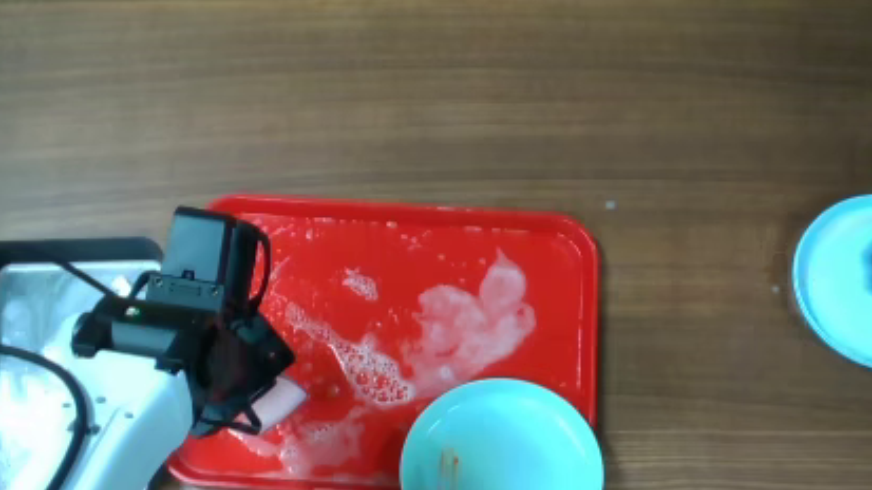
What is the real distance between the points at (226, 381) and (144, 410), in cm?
8.9
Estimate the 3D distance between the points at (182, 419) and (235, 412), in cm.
19.3
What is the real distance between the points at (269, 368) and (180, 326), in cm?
18.4
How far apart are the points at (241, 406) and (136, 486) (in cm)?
22.5
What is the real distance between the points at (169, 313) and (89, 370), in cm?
6.1
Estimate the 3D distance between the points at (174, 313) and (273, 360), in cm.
17.8
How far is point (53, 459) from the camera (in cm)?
48.7
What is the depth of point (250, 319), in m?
0.749
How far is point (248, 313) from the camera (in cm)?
74.9
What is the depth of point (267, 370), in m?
0.747
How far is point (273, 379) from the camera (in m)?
0.747
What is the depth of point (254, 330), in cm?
74.9
